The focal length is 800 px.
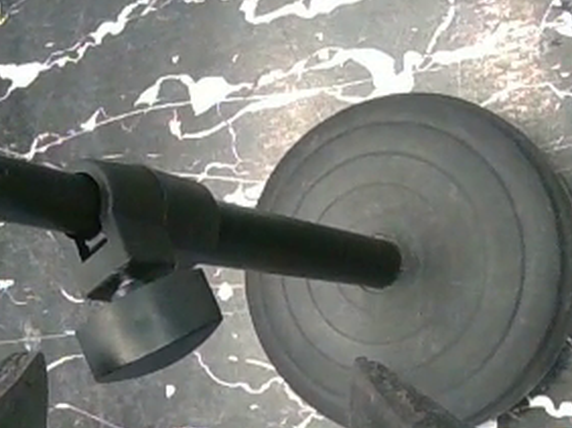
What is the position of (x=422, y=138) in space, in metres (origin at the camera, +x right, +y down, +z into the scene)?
(0.043, -0.023, 0.261)

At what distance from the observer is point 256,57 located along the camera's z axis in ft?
1.037

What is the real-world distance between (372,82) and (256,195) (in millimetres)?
61

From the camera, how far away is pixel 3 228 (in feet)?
1.229

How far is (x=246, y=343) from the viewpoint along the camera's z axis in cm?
30.8

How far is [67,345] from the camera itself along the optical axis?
0.350 m

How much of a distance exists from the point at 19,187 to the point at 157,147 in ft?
0.648

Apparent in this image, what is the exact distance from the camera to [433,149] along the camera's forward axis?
259 mm

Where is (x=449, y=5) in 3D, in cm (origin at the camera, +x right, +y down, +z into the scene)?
(5.5, -7.1, 28.3)

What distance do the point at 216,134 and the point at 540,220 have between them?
13.5 centimetres

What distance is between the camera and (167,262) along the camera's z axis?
157 mm

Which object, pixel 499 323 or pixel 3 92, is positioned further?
pixel 3 92

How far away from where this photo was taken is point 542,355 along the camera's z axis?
9.33 inches

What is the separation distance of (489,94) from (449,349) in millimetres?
86

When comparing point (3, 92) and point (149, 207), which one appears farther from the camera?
point (3, 92)

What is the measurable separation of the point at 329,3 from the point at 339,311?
11.5 cm

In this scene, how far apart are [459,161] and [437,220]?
1.9cm

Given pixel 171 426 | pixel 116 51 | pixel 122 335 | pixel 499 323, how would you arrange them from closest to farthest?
pixel 122 335 < pixel 499 323 < pixel 171 426 < pixel 116 51

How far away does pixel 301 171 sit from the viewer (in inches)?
11.18

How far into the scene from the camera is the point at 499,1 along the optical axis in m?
0.275

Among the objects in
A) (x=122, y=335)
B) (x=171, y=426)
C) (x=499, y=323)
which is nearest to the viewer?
(x=122, y=335)

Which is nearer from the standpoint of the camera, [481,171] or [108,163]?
[108,163]

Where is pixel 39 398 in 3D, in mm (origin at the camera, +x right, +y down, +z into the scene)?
(-44, 33, 136)
